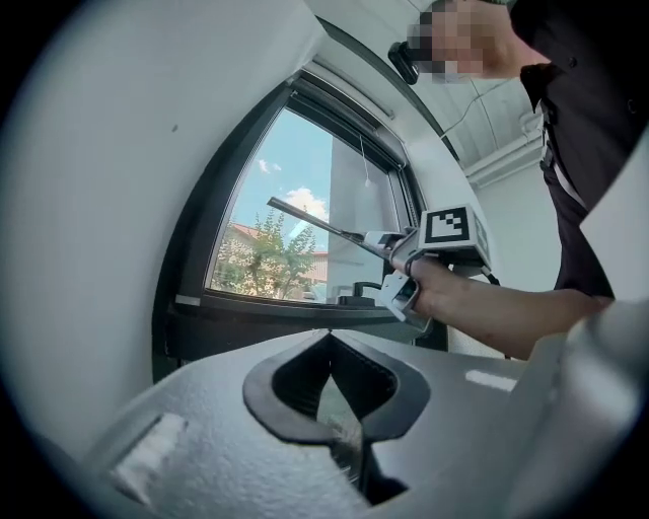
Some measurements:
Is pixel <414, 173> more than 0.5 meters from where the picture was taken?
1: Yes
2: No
1: Yes
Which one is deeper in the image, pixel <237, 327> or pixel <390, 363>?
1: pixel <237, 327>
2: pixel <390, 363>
1: pixel <237, 327>
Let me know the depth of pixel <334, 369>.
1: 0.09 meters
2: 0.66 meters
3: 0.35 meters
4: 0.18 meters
1: 0.09 meters
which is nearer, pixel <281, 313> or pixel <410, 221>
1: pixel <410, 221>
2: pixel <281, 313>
2: pixel <281, 313>
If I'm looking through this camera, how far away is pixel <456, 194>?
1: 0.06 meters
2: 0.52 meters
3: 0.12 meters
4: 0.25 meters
2: 0.52 meters
